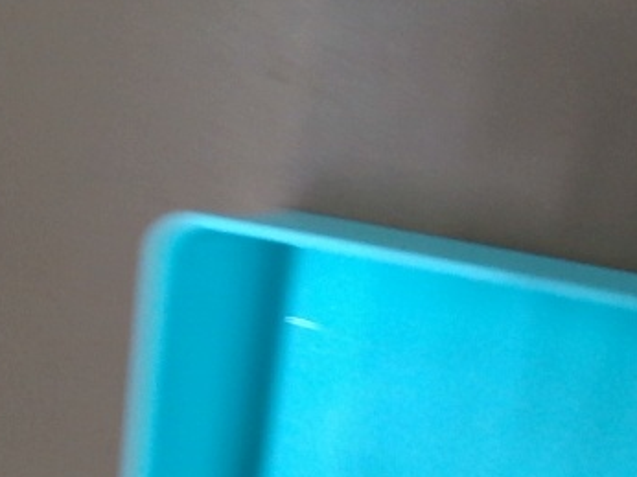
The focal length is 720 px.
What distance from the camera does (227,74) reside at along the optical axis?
12.01 inches

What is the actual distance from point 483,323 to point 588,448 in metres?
0.074

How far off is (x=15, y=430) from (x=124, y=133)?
0.153 m

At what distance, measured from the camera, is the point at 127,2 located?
30.7 centimetres

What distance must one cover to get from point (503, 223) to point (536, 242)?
0.016 m

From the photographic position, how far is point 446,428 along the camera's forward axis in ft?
1.010

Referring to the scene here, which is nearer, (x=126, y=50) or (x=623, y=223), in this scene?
(x=623, y=223)

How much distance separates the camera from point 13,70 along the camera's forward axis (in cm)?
32.1

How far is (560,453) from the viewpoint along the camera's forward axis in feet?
0.986

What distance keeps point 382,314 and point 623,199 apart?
11.1 centimetres

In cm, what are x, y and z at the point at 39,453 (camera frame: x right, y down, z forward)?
(-13.3, 10.4, 35.1)

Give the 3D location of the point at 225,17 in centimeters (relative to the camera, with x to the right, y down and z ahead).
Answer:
(-3.7, -9.0, 30.1)

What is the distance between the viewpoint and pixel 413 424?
1.018 feet

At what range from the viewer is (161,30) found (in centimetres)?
30.7

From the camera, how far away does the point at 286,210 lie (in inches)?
12.18

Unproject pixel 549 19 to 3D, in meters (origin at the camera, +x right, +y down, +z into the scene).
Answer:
(0.092, -0.087, 0.279)

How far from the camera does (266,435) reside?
1.057 feet

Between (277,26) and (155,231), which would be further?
(155,231)

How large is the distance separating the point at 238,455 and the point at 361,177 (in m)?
0.133

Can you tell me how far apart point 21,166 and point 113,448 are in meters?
0.135

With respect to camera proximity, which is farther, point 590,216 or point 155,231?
point 155,231
